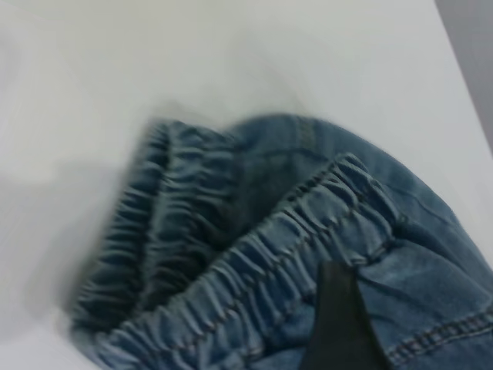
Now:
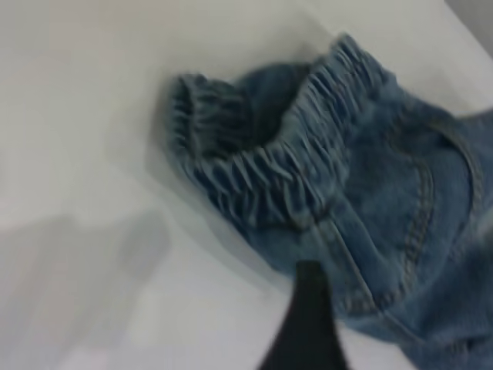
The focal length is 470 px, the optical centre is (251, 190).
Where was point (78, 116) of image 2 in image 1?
[120, 62]
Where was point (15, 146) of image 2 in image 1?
[48, 63]
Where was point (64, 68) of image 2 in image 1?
[125, 13]
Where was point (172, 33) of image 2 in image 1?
[236, 29]
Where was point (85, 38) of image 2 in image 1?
out of view
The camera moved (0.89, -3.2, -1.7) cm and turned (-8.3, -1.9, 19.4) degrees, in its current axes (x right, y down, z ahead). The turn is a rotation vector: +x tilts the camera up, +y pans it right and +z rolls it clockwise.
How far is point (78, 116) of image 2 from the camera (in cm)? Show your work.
In image 1: (120, 62)
Lens distortion: small
With the camera's turn undone = (120, 62) rotated by (8.3, 1.9, -19.4) degrees = (83, 40)
Disparity in y = 40 - 116 = -76 px
Pixels from centre = 40 - 190 = -150 px
Depth = (focal length * move down - pixels from centre * move ahead) / disparity = (470 * (-3.2) - (-150) * (-1.7)) / (-76) = (-1504 - 255) / (-76) = -1759 / (-76) = 23.1 cm
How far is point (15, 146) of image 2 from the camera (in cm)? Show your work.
In image 1: (48, 63)
Lens distortion: small
With the camera's turn undone = (48, 63) rotated by (8.3, 1.9, -19.4) degrees = (16, 66)
Disparity in y = 66 - 146 = -80 px
Pixels from centre = 66 - 190 = -124 px
Depth = (focal length * move down - pixels from centre * move ahead) / disparity = (470 * (-3.2) - (-124) * (-1.7)) / (-80) = (-1504 - 210.8) / (-80) = -1714.8 / (-80) = 21.4 cm
